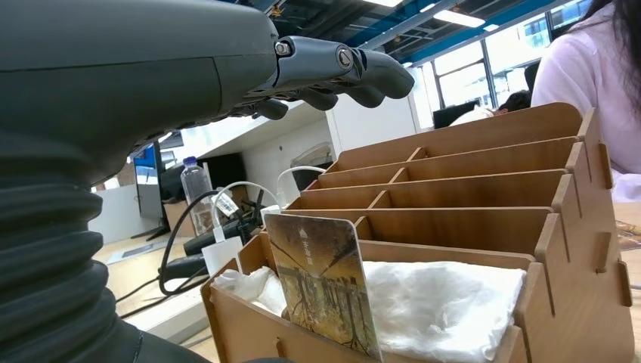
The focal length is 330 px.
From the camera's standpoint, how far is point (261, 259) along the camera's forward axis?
0.871 ft

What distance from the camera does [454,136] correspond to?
22.4 cm

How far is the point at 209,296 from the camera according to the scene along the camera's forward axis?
0.235 meters

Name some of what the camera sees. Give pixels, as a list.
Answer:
- picture-printed key card [325, 283]
